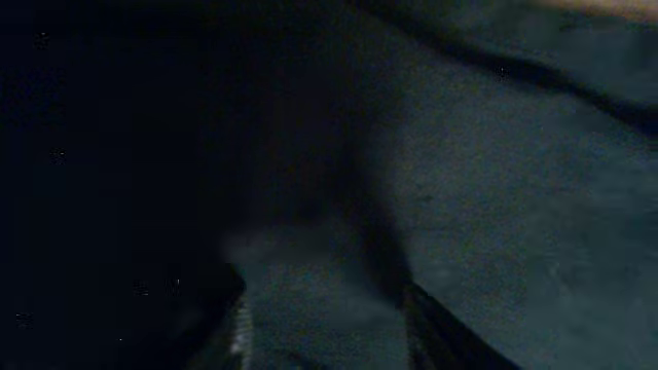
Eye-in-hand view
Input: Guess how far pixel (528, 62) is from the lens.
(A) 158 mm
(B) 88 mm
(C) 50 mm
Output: B
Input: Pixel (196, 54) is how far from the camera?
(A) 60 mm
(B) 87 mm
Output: B
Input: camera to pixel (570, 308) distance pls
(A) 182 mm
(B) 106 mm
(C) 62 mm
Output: B
